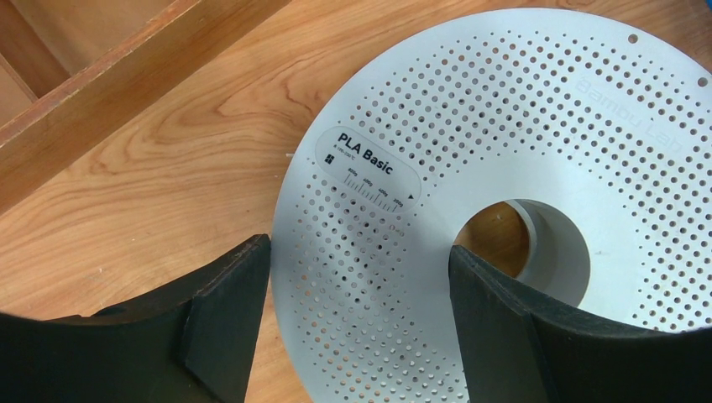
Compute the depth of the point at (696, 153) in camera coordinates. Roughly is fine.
5 in

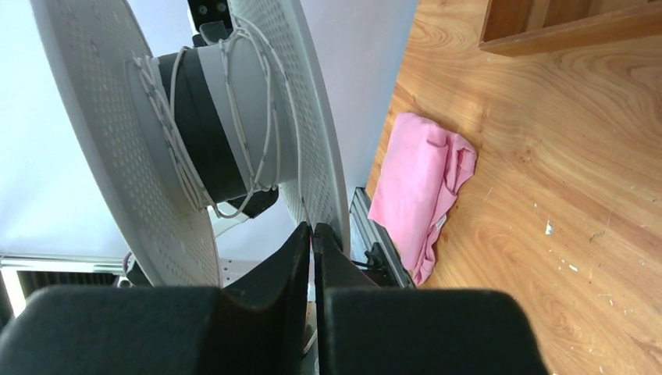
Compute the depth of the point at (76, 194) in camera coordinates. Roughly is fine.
31 in

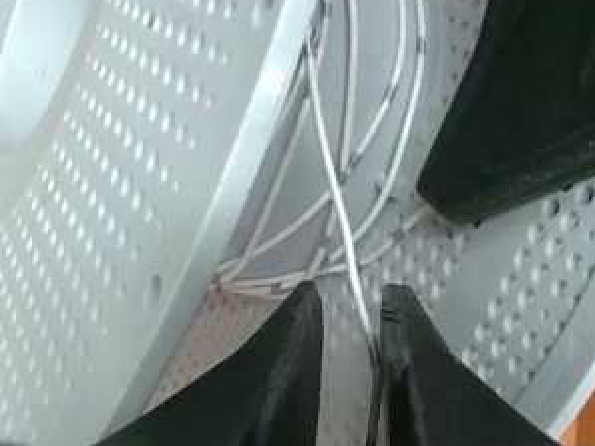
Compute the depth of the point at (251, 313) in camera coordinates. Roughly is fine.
7 in

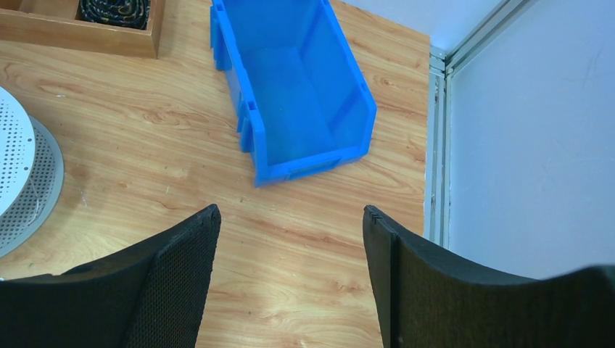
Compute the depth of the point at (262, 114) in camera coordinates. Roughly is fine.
18 in

